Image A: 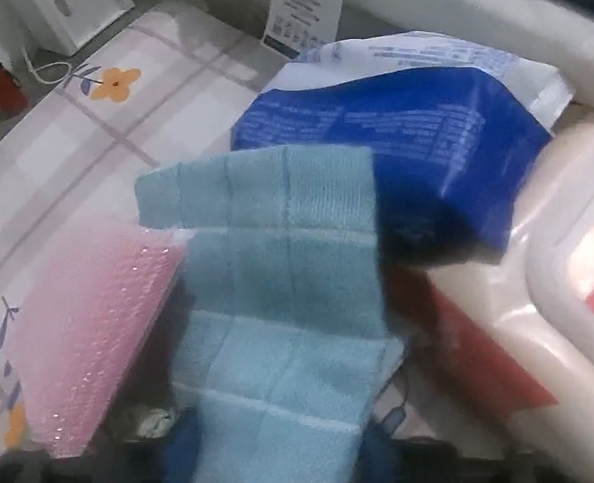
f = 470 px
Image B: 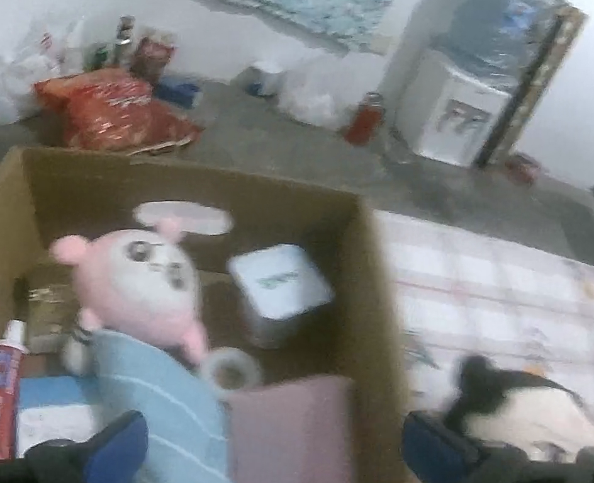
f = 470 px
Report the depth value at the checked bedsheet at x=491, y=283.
53.8 cm.
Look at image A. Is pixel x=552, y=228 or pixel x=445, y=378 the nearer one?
Pixel x=552, y=228.
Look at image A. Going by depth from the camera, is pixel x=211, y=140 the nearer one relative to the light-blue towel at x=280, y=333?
No.
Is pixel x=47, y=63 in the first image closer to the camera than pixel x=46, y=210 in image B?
No.
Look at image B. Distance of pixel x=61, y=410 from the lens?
28.8 cm.
